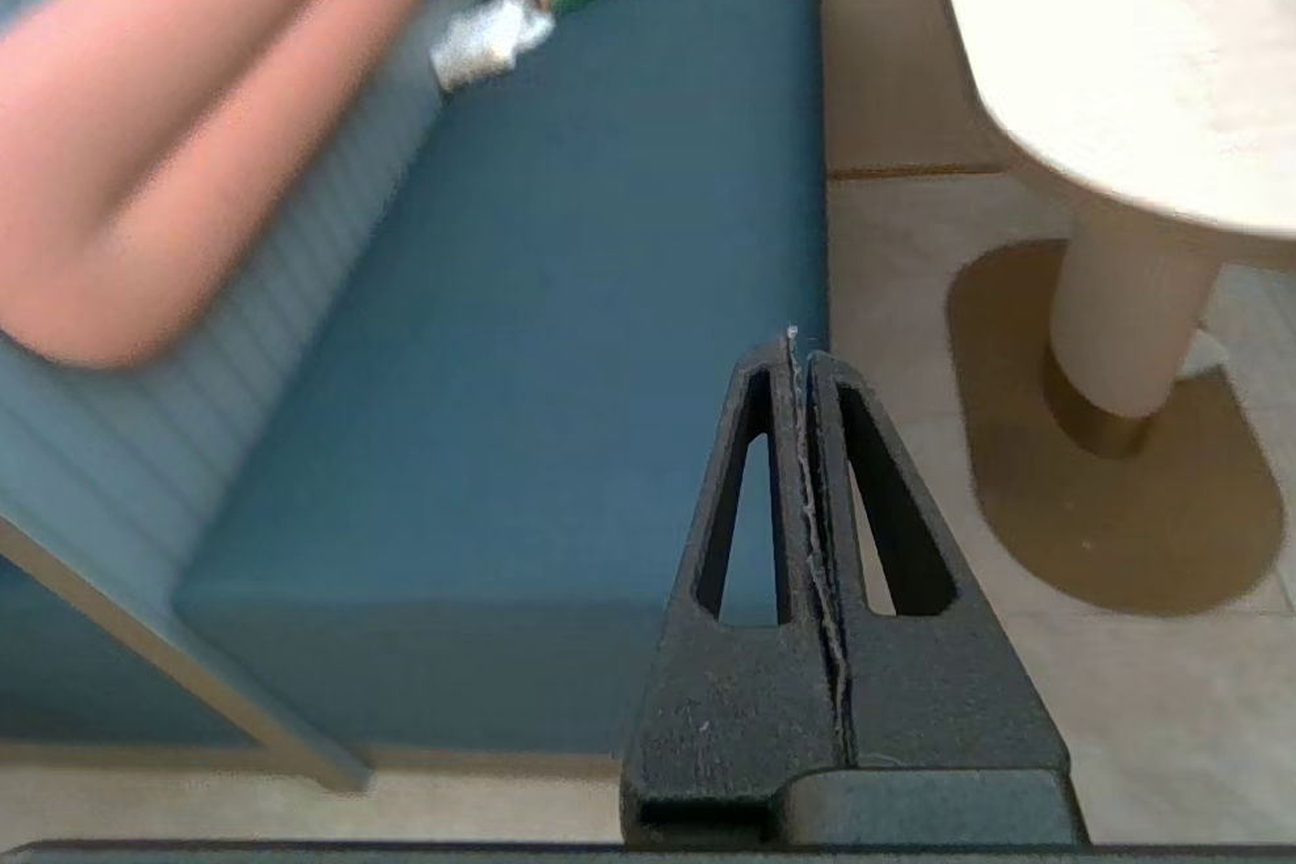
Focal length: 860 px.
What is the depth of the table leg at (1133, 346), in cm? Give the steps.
True size ≈ 17.3 cm
Endpoints: (1052, 314), (1180, 365)
Size in pixels = √((1180 - 1052)² + (365 - 314)²) = 138 px
Depth = focal length × true size / size in pixels = 860 × 17.3 / 138 = 107.8 cm
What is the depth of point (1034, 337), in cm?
136.8
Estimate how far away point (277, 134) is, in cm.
70.5
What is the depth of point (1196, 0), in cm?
52.8
